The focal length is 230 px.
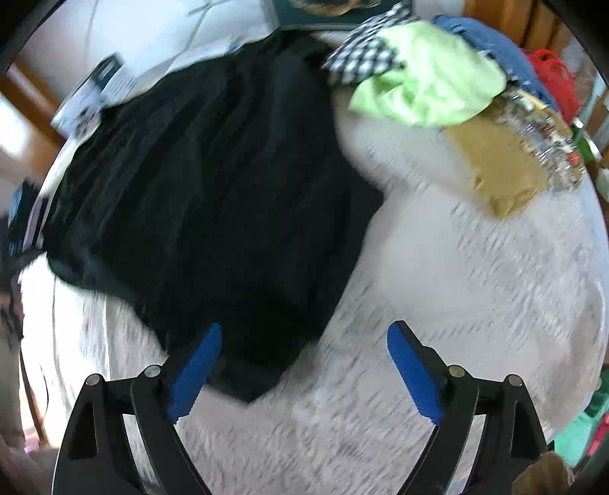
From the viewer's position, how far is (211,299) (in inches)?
6.23

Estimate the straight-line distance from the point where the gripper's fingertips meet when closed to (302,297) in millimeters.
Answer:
24

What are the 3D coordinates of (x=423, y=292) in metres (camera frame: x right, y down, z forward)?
(0.084, 0.025, 0.144)

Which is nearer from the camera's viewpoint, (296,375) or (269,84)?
(296,375)

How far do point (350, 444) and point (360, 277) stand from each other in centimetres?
12.1

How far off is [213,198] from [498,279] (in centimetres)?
24.5

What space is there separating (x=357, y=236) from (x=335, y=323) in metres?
0.062

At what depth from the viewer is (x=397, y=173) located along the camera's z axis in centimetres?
17.2

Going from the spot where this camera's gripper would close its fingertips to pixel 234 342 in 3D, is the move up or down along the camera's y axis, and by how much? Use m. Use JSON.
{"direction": "down", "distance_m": 0.023}

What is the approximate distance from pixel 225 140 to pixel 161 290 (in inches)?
5.97

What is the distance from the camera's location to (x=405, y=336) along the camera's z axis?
0.091 m

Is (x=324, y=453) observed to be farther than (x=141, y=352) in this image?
No

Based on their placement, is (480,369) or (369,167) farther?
(369,167)

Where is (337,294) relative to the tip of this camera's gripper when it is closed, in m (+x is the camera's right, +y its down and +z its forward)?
(0.022, -0.011, 0.024)

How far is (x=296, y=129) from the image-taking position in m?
0.189

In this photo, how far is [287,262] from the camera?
158 mm

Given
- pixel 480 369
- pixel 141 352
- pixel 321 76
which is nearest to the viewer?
pixel 480 369

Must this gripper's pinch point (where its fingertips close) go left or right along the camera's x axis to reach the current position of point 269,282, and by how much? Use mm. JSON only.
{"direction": "left", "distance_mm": 23}

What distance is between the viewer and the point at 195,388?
0.226ft

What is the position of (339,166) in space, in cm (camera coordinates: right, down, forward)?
(3.0, -7.2, 17.8)

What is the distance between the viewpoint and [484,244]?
0.143 metres

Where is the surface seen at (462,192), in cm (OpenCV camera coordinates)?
(13.6, -5.4, 15.8)

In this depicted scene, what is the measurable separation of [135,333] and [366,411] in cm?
20.6

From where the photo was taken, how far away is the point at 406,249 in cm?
15.4

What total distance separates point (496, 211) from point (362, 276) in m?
0.135

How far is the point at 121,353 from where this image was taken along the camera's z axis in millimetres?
165

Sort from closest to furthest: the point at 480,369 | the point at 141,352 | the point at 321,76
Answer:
the point at 480,369, the point at 141,352, the point at 321,76
